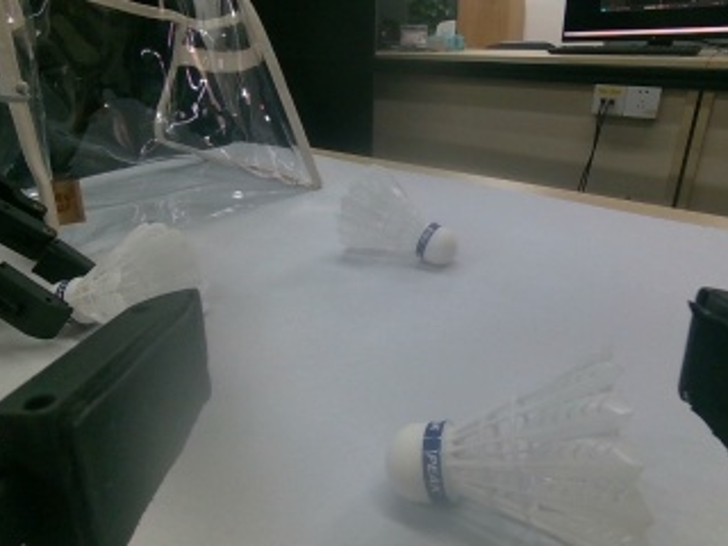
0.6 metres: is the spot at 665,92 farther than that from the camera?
yes
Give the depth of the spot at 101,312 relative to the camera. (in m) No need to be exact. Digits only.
0.26
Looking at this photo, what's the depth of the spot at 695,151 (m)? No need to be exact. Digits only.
1.18
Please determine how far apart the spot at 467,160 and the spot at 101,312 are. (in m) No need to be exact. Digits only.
1.47
